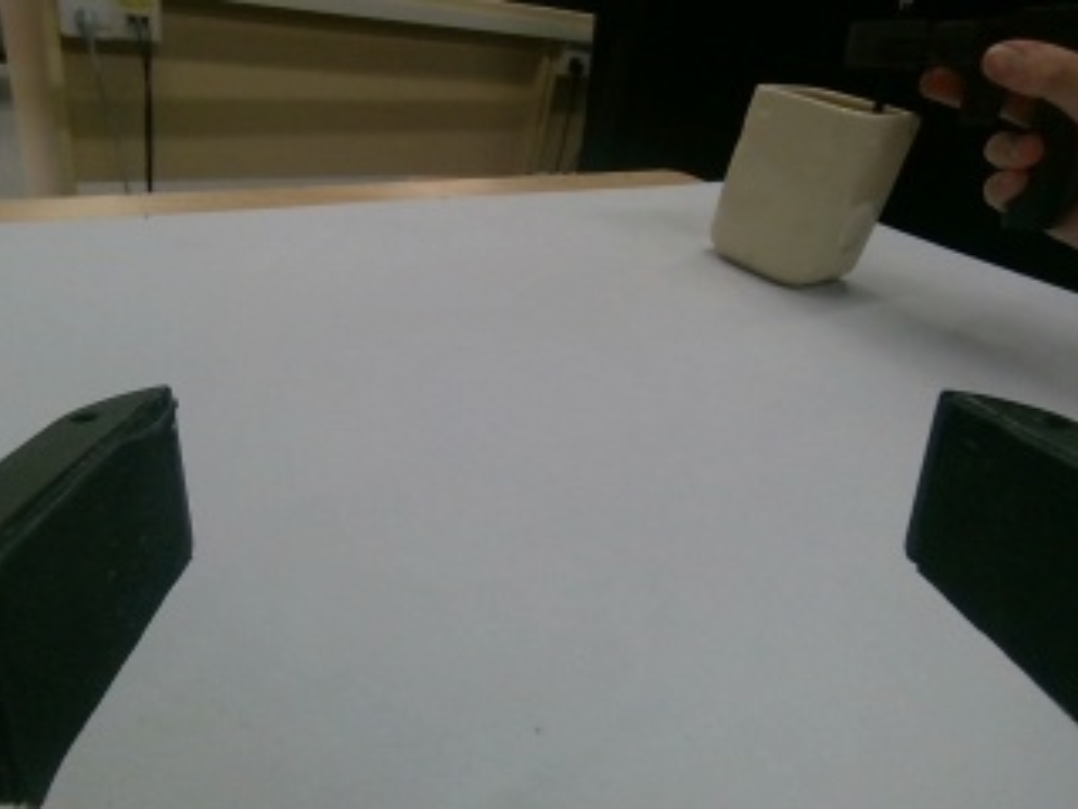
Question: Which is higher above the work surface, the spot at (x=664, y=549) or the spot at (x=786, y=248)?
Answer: The spot at (x=786, y=248) is higher.

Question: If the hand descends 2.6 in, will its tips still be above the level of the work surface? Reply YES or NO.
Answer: YES.

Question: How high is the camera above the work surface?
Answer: It's 5.9 in up.

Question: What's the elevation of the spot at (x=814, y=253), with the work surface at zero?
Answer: Its height is 1.0 in.

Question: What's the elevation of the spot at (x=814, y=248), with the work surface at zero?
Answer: Its height is 1.1 in.

